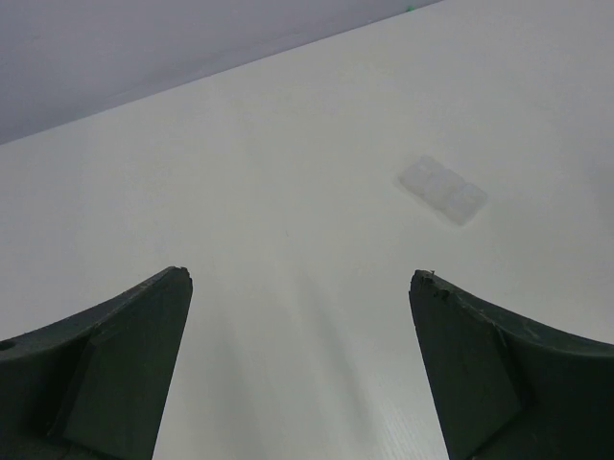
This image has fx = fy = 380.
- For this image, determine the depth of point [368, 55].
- 54.5 centimetres
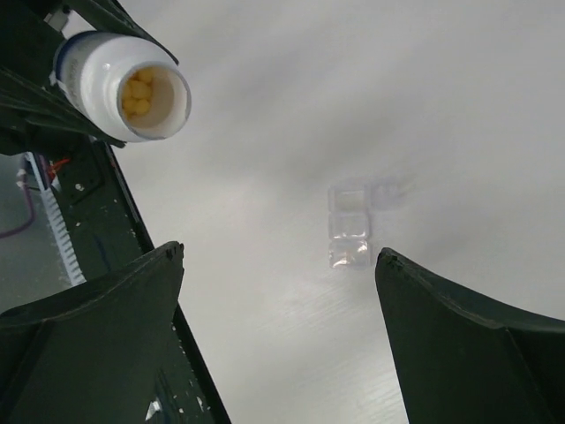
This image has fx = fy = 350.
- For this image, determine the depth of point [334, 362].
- 35.5 centimetres
